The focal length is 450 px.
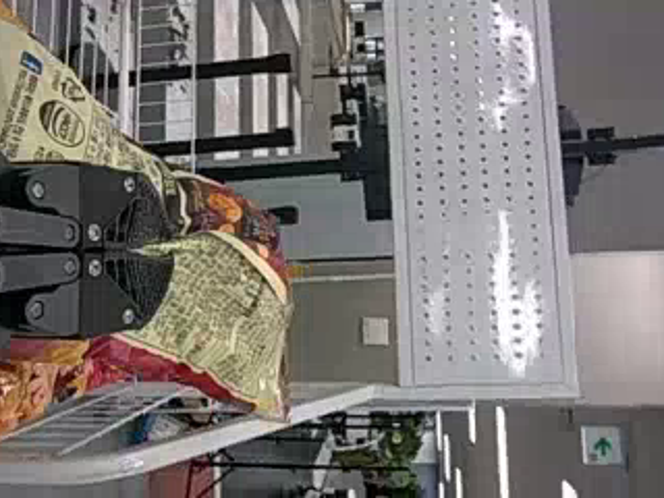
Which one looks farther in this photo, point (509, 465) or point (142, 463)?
point (509, 465)

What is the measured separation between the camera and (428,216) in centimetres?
52.1

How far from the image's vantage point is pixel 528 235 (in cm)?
51.2

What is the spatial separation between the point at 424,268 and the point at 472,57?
0.861 feet

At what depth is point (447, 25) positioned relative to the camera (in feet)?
1.792

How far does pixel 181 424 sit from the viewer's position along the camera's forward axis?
205.7cm

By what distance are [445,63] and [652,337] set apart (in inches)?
79.45

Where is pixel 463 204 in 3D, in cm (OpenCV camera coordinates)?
(15.1, -5.1, 52.1)

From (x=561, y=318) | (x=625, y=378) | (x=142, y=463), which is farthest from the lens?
(x=625, y=378)

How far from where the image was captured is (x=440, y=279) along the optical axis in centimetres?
51.2

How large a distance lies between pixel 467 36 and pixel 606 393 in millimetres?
2002

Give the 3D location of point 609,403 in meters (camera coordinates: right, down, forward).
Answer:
(1.219, 0.682, 1.993)

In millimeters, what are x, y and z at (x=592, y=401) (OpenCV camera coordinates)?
(1153, 677, 2005)

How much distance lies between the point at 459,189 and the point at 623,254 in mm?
1904

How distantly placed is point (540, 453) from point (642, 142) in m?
2.297

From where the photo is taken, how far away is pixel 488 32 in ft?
1.784

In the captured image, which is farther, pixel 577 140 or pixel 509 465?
pixel 509 465

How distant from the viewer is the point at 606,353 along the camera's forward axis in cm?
200.7

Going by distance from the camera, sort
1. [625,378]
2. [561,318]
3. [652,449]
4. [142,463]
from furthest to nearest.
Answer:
[652,449]
[625,378]
[561,318]
[142,463]

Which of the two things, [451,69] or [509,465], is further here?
[509,465]

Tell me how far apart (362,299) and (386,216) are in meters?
0.686

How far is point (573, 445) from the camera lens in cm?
287.2

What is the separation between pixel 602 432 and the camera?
281.9cm
